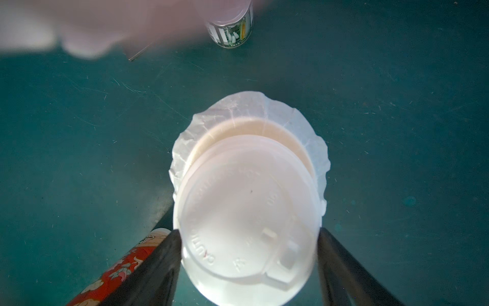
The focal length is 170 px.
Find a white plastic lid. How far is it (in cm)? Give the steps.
Position in the image: (248, 207)
Edge pixels: (173, 218), (321, 222)
Size in pixels = √((321 − 173)² + (222 − 218)²) = 148 px
Real size ≈ 7.9 cm
Distance = focal length × real size ÷ size in pixels = 170 × 7.9 ÷ 148 = 9.1 cm
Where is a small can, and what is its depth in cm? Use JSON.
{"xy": [230, 27], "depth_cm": 22.5}
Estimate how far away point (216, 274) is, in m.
0.085
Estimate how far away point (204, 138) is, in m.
0.113
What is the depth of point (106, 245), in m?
0.315
